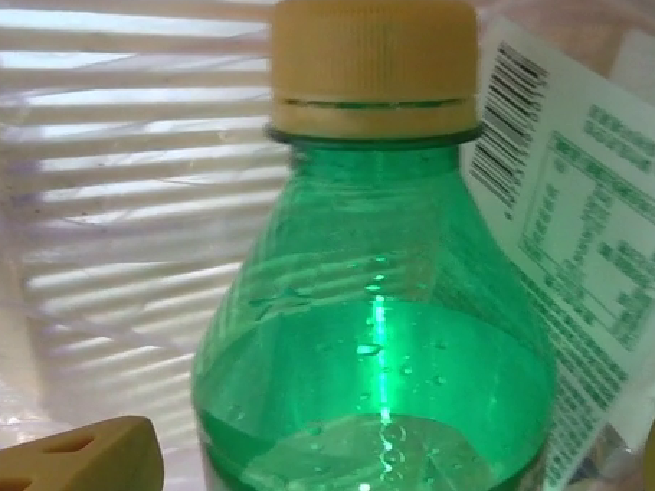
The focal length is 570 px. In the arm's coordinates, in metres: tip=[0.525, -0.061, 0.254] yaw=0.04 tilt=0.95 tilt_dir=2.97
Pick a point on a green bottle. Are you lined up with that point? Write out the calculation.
Green bottle: pixel (370, 372)
Spot straight below the gripper: (403, 445)
Offset right in the picture ≈ 0.007 m (measured in the arm's xy plane; from this camera angle, the point appears left of the landing spot)
Offset up in the picture ≈ 0.020 m
Picture right, in the arm's axes = (cos(yaw), sin(yaw)) = (cos(0.04), sin(0.04)) = (0.999, 0.040)
Picture up, in the arm's axes = (-sin(yaw), cos(yaw)) = (-0.040, 0.999)
Move = offset right × picture right + offset up × picture up = 0.007 × (0.999, 0.040) + 0.020 × (-0.040, 0.999) = (0.006, 0.020) m
Target = tip + move = (0.525, -0.061) + (0.006, 0.020) = (0.531, -0.041) m
Length of the move = √(0.006² + 0.020²) = 0.021 m
Lined up (within 0.02 m)? 0.021 ≥ 0.02, so no
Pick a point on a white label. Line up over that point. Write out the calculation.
White label: pixel (615, 257)
Spot straight below the gripper: (403, 445)
Offset right in the picture ≈ 0.018 m
Offset up in the picture ≈ 0.031 m
Picture right, in the arm's axes = (cos(yaw), sin(yaw)) = (cos(0.04), sin(0.04)) = (0.999, 0.040)
Picture up, in the arm's axes = (-sin(yaw), cos(yaw)) = (-0.040, 0.999)
Move = offset right × picture right + offset up × picture up = 0.018 × (0.999, 0.040) + 0.031 × (-0.040, 0.999) = (0.017, 0.032) m
Target = tip + move = (0.525, -0.061) + (0.017, 0.032) = (0.542, -0.029) m
Length of the move = √(0.017² + 0.032²) = 0.036 m
Lined up already (within 0.02 m)? 0.036 ≥ 0.02, so no
